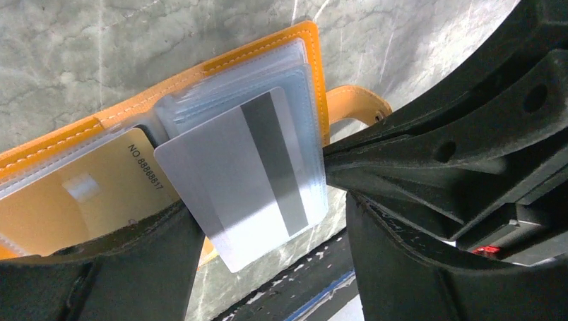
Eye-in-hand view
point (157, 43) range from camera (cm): 11.2
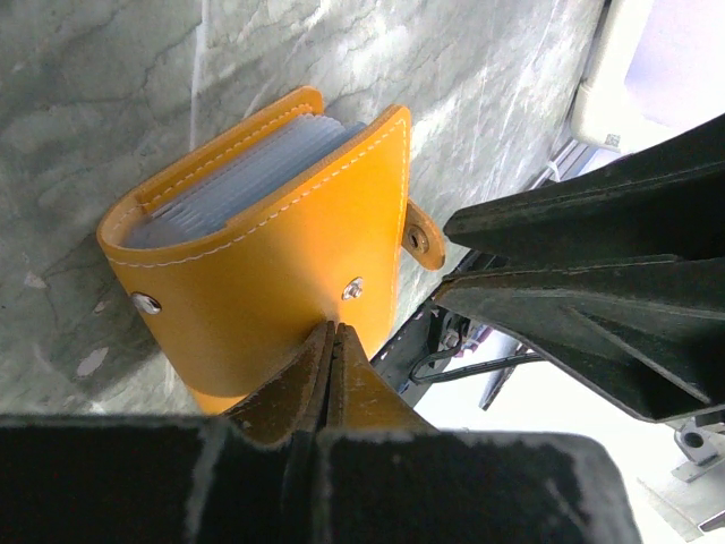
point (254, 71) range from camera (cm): 11.7
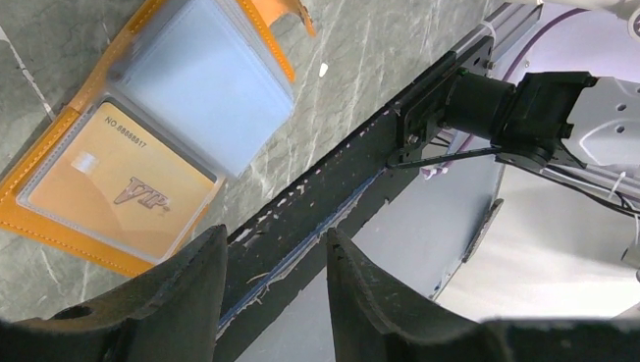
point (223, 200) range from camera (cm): 27.5
